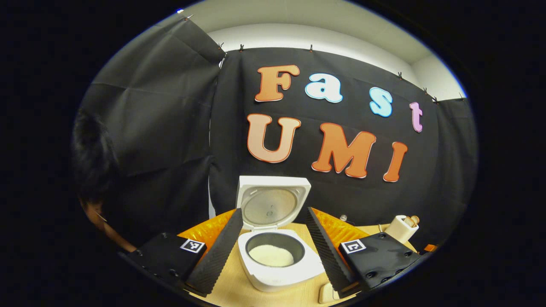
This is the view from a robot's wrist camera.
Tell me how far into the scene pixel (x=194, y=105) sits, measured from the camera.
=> The photo places pixel (x=194, y=105) at a depth of 68.4cm.
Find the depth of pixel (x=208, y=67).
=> Seen from the camera, pixel (x=208, y=67) lies at a depth of 69.3cm.
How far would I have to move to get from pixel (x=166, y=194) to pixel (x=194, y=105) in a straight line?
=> The distance separating pixel (x=166, y=194) and pixel (x=194, y=105) is roughly 60.5cm.
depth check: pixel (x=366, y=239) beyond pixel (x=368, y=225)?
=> Nope
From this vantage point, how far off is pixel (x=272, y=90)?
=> The z-distance from the camera to pixel (x=272, y=90) is 80.7cm.
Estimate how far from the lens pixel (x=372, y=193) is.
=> Pixel (x=372, y=193) lies at roughly 68.2cm from the camera.
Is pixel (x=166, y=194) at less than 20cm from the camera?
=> Nope
